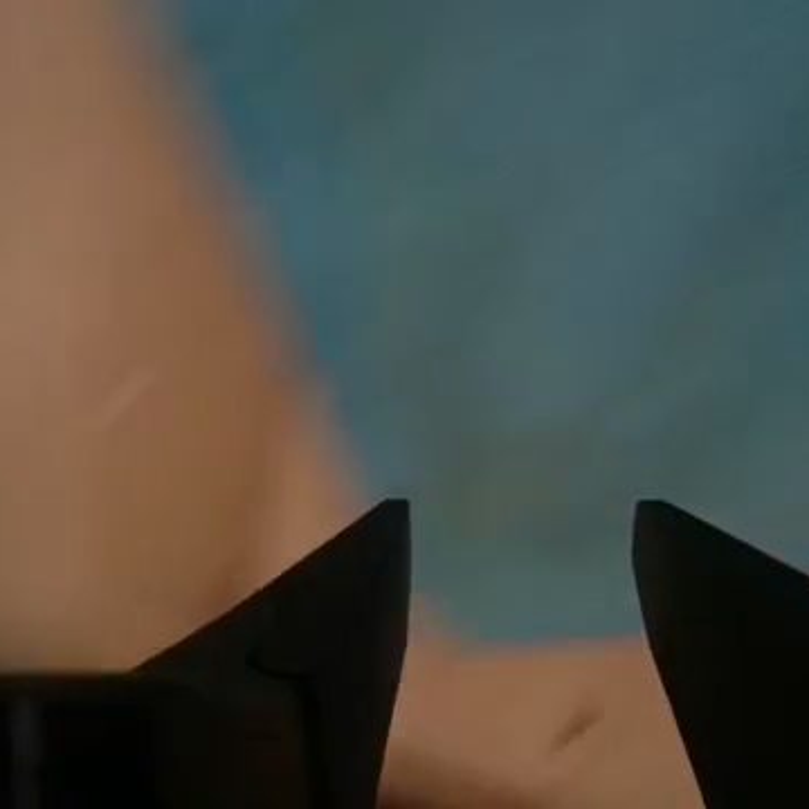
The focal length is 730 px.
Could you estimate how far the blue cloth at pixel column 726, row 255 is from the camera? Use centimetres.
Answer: 12.5 centimetres
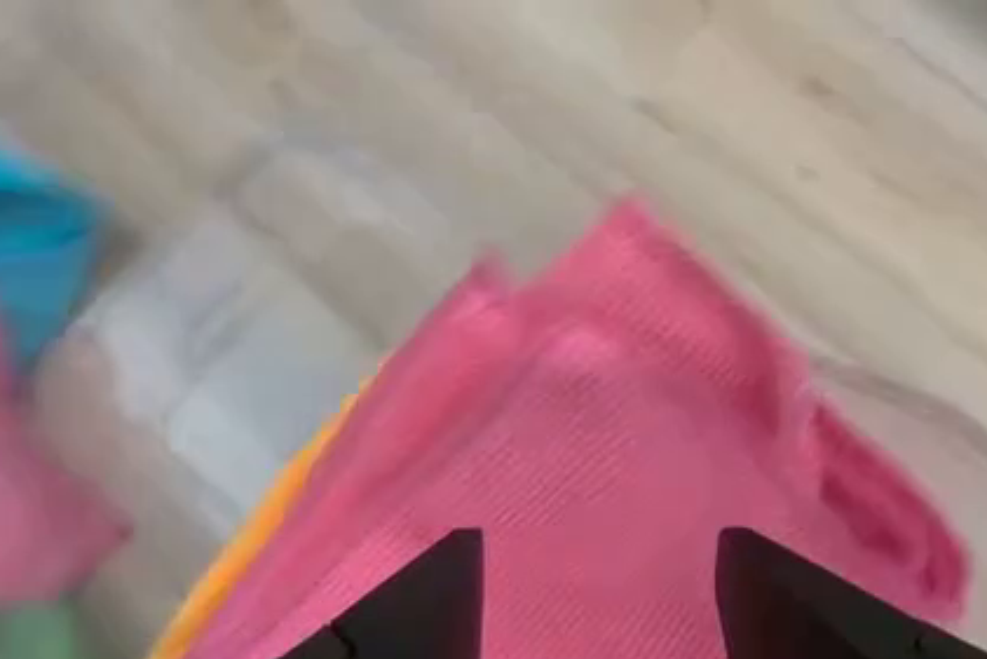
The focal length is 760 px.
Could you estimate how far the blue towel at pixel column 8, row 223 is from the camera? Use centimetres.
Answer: 24.6 centimetres
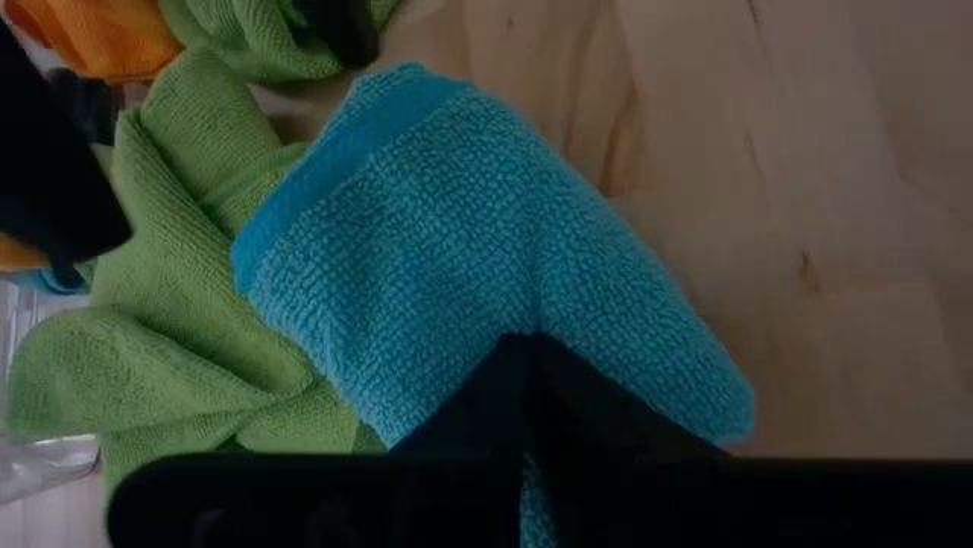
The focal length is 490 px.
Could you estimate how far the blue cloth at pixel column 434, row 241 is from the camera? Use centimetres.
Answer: 10.2 centimetres
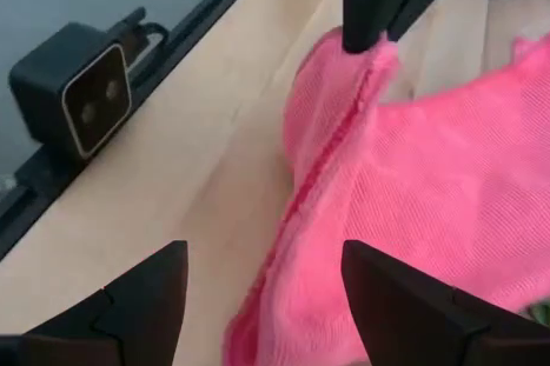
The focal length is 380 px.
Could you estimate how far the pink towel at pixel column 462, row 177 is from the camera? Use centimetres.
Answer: 21.8 centimetres
